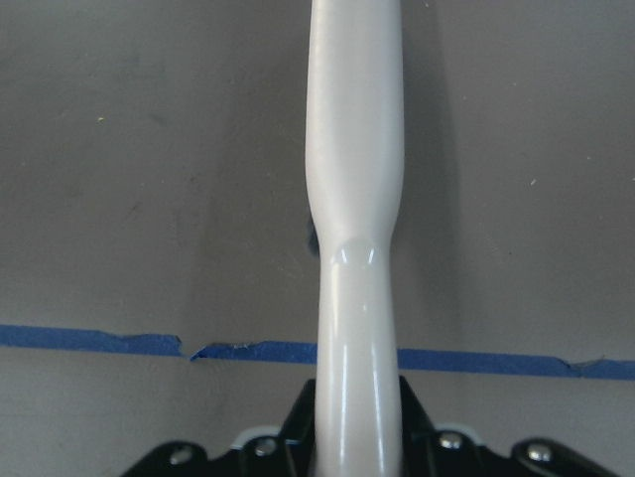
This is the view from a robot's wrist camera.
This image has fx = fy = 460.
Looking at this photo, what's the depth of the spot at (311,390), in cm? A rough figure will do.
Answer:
roughly 14 cm
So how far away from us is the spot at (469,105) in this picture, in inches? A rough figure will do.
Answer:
roughly 10 in
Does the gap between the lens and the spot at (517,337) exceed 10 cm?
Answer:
yes
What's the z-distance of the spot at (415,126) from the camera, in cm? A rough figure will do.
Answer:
roughly 24 cm
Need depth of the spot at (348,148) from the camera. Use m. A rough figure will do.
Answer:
roughly 0.16 m
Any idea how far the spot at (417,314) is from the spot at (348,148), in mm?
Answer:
roughly 103 mm
